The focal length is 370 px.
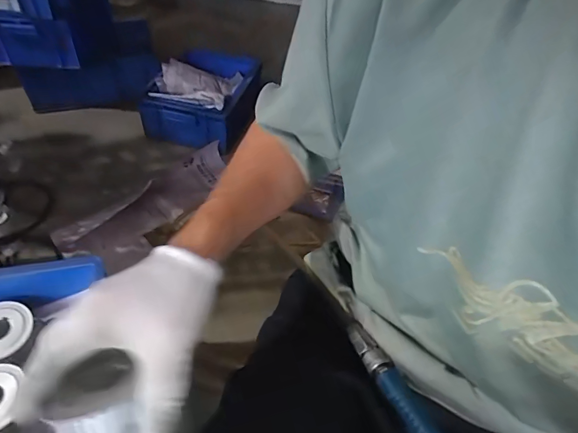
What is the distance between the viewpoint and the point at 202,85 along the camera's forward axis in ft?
4.232

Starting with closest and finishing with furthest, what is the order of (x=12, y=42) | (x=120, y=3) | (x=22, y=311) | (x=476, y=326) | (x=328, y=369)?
(x=476, y=326) → (x=328, y=369) → (x=22, y=311) → (x=12, y=42) → (x=120, y=3)

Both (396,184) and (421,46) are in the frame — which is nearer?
(421,46)

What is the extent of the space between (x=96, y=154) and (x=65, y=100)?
0.278 meters

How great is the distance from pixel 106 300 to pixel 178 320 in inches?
1.89

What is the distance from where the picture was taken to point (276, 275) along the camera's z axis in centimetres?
88.4

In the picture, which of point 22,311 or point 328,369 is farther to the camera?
point 22,311

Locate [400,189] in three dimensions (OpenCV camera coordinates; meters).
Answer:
(0.075, -0.017, 0.264)

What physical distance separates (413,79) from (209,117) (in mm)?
963

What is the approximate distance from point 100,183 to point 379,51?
3.226 ft

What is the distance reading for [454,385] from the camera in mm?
326

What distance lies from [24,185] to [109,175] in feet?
0.715

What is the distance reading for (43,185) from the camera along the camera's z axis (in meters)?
0.951

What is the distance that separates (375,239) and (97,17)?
4.336 feet

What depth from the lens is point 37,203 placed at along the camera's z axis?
91.0cm

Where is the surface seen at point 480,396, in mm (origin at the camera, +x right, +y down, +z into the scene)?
(159, 154, 315)

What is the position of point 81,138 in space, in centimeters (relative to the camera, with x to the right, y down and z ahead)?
(-65.2, -24.1, 110.3)

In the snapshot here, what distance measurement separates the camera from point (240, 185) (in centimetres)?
32.4

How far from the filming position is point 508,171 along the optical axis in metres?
0.195

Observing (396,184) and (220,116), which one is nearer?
(396,184)

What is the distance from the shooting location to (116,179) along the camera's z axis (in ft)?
3.367

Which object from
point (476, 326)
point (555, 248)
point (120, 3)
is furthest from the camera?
point (120, 3)

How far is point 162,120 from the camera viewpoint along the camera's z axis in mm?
1110
